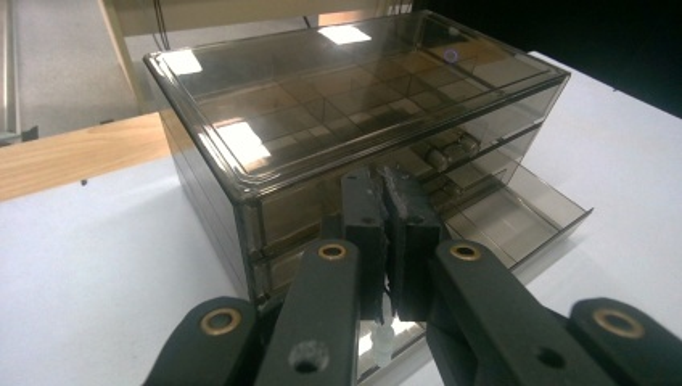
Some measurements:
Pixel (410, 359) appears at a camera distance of 19.1 centimetres.
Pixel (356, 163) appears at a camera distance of 15.1 centimetres.
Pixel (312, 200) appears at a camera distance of 14.9 centimetres.
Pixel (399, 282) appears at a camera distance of 8.4 centimetres.
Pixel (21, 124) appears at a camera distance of 142.0 centimetres.
